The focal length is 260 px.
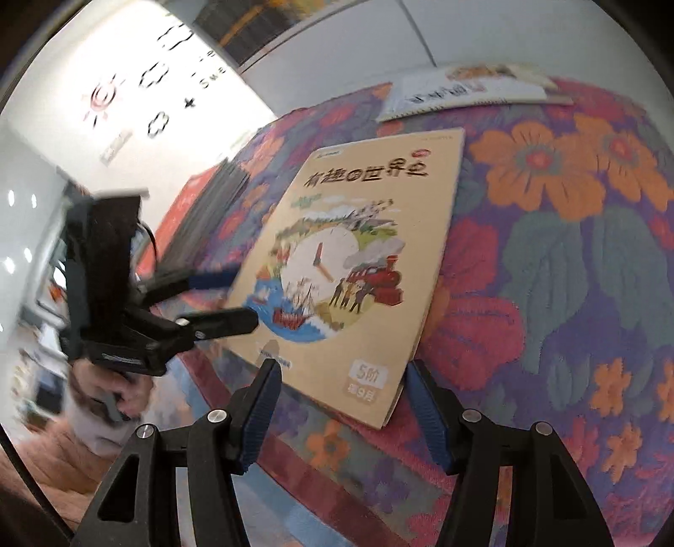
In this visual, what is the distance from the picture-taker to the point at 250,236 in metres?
0.28

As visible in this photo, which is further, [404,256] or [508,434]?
[404,256]

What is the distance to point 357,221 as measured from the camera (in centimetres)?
18.7

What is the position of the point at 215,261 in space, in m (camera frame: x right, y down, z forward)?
(-0.158, -0.048, 0.304)

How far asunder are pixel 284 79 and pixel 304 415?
2.308ft

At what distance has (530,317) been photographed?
0.346 feet

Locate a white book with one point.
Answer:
(467,91)

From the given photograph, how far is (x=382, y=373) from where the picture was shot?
0.432 ft

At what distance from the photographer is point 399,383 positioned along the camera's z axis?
12.5 centimetres

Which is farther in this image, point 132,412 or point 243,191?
point 243,191

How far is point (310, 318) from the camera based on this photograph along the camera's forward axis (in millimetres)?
171

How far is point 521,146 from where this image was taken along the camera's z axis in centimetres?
14.2

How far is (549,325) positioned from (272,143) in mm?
482

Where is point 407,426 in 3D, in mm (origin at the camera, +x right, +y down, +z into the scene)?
(34, 65, 118)

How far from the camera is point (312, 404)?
0.15 meters

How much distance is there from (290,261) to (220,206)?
0.791 ft

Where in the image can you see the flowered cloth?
(569, 274)

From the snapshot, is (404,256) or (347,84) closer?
(404,256)

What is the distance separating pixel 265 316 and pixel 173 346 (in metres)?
0.08
